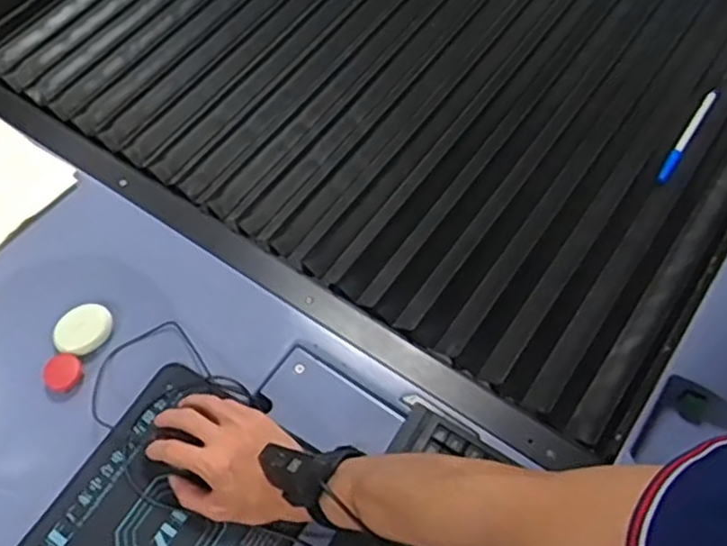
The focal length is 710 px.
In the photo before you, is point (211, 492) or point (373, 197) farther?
point (373, 197)

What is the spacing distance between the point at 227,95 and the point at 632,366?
0.579m

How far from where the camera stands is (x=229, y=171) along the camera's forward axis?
2.748 ft

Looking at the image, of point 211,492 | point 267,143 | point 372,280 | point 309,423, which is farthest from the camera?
point 267,143

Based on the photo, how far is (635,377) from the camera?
71.1cm

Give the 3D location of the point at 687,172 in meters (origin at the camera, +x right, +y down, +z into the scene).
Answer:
(0.369, -0.114, 0.822)

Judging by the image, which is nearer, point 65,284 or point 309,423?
point 309,423

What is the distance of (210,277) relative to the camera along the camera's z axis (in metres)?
0.762

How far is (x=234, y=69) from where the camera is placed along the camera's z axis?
3.048 feet

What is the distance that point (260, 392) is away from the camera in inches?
27.23

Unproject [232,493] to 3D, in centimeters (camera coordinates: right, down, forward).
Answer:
(-11.0, 18.5, 59.4)

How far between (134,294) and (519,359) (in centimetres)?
41.1

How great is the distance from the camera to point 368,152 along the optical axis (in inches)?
33.41

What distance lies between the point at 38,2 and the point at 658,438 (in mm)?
953

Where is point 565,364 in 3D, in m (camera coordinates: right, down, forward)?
(0.204, 0.092, 0.725)

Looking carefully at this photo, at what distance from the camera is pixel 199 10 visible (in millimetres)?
991

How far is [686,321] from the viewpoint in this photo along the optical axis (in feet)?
2.427

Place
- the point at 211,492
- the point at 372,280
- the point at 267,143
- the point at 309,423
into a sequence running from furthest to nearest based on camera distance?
the point at 267,143
the point at 372,280
the point at 309,423
the point at 211,492

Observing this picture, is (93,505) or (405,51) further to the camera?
(405,51)

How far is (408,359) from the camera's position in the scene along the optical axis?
2.315 ft

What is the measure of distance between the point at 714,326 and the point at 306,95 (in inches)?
20.96

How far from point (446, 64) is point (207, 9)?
0.351m

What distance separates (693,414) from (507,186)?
1.008 ft
